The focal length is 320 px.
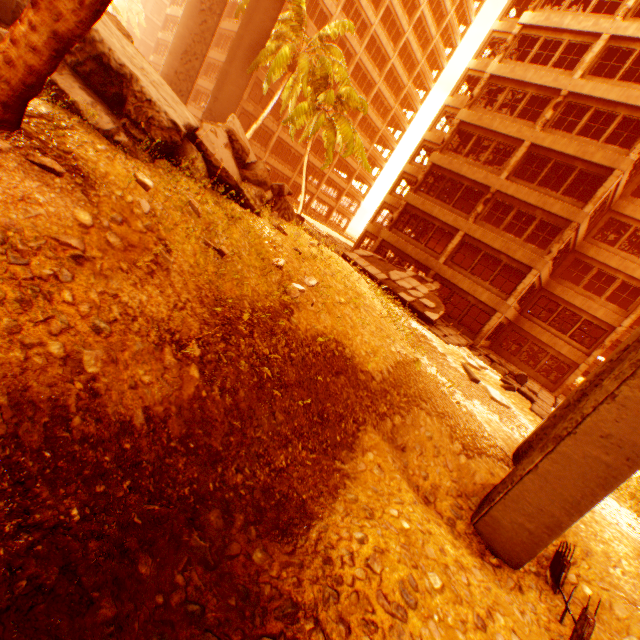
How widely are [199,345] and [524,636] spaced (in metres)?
7.44

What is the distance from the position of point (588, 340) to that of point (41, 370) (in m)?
36.3

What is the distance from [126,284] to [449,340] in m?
15.9

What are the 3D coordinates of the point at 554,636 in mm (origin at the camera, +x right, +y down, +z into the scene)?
(4297, 5799, 5863)

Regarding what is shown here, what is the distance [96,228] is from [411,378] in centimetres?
824

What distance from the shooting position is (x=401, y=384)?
898cm

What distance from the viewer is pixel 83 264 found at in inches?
153

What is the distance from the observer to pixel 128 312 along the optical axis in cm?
415

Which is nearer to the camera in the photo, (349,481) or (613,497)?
(349,481)

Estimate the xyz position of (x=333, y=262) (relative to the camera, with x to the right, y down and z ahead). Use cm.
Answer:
(50, -212, 1180)

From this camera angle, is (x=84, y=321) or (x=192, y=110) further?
(x=192, y=110)

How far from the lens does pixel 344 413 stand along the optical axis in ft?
24.6

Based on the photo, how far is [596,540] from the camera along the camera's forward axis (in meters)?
8.06

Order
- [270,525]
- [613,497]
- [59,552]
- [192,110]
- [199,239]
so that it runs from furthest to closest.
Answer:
1. [192,110]
2. [613,497]
3. [199,239]
4. [270,525]
5. [59,552]

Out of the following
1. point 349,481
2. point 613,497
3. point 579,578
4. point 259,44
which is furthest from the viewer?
point 259,44

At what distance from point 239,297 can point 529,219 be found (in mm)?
23365

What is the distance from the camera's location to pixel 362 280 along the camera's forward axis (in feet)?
45.7

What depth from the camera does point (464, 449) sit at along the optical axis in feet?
28.7

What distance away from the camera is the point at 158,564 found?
11.0 ft

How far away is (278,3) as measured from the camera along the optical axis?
18516 mm

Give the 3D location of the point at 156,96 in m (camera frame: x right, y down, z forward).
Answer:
(-2.88, -3.94, 5.64)

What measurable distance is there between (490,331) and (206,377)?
1922cm

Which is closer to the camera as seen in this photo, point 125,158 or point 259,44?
point 125,158
